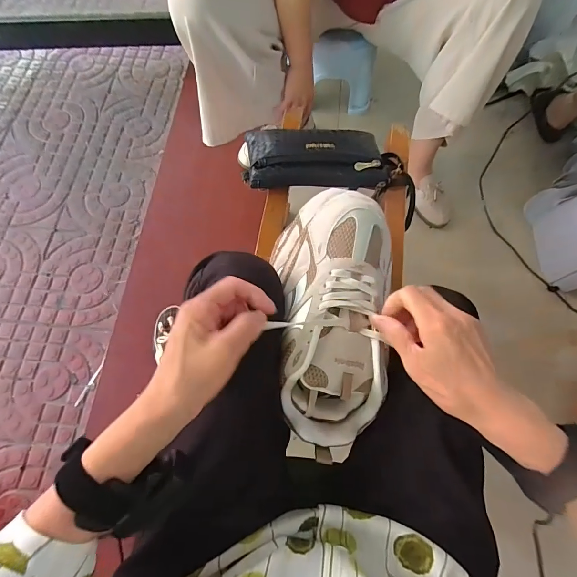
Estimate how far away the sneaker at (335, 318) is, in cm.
39.2
